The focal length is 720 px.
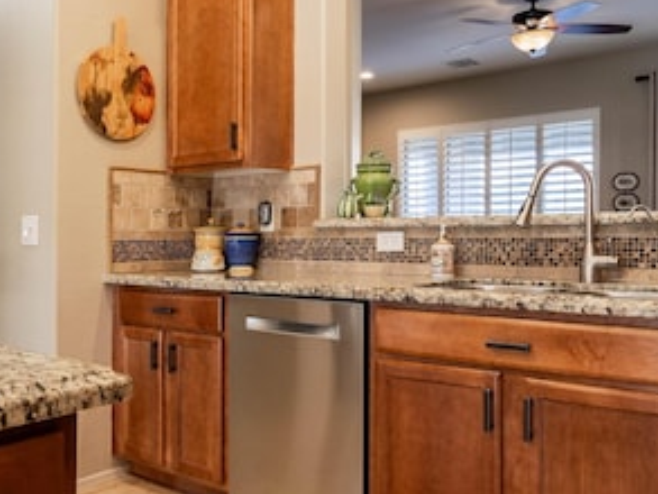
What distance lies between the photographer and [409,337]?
6.92 feet

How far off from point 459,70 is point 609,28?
7.83 feet

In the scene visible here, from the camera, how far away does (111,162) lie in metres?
3.05

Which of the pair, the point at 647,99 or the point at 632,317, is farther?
the point at 647,99

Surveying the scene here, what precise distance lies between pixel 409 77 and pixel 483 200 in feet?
5.08

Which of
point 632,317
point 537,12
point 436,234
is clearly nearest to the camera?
point 632,317

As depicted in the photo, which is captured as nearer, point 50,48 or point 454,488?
point 454,488

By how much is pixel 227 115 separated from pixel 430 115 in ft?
17.3

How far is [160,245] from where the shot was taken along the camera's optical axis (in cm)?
328

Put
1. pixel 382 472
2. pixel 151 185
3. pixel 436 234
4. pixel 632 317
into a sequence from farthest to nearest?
1. pixel 151 185
2. pixel 436 234
3. pixel 382 472
4. pixel 632 317

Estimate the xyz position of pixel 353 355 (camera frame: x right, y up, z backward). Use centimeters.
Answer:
(7, -34, -222)

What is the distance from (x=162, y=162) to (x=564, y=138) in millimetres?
4844

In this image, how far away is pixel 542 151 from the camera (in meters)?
7.19

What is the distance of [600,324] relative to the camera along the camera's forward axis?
180 centimetres

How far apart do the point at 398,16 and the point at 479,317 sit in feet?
14.2

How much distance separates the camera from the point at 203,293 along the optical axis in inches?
105

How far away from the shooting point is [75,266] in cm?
288

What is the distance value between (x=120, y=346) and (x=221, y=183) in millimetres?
957

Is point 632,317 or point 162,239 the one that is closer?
point 632,317

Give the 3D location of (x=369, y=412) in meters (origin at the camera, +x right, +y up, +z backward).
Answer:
(0.12, -0.50, -2.20)

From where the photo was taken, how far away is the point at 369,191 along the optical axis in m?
2.96

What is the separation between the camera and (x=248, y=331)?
250cm

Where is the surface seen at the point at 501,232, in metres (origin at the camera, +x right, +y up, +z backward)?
(0.60, 0.05, -2.58)
